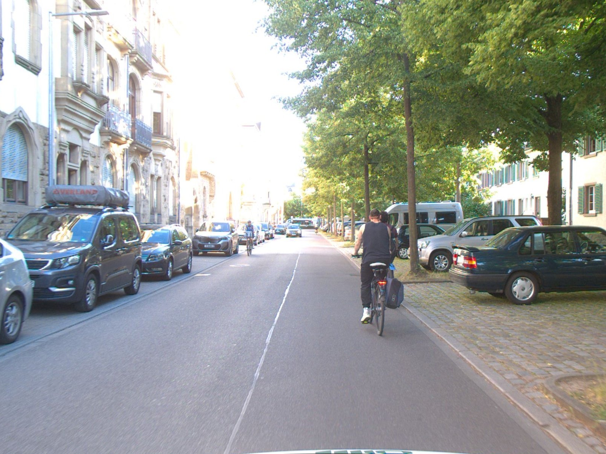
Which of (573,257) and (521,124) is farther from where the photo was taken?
(521,124)

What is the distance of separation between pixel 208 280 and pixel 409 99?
745cm

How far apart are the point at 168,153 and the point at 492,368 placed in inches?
1134

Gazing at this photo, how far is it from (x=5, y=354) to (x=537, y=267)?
885 centimetres

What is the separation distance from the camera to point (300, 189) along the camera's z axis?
65.5m

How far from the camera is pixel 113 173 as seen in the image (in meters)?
24.9

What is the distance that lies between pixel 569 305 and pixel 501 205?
42.4 m

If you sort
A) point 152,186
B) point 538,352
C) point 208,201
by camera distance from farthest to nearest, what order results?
point 208,201
point 152,186
point 538,352

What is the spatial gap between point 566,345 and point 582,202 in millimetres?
25422

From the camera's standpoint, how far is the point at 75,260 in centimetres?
1081

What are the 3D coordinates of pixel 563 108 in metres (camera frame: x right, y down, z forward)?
(9.81, -4.29, 22.60)

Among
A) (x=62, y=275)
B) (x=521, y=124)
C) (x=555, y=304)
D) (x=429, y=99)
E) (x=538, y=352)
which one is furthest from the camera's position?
(x=521, y=124)

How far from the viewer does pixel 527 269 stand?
11336 mm

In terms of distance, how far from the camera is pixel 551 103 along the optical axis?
22.1 metres

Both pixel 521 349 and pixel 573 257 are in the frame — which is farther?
pixel 573 257

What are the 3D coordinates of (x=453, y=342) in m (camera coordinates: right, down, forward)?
(2.01, 1.48, 8.12)

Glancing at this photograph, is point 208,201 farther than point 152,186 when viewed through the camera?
Yes

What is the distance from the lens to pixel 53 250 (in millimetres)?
10650

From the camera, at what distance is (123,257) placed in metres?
12.5

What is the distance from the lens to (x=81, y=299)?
34.5 feet

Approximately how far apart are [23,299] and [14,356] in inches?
37.1

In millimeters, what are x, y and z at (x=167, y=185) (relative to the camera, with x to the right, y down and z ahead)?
(-7241, -2155, 33255)

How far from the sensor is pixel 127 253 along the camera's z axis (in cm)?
1290
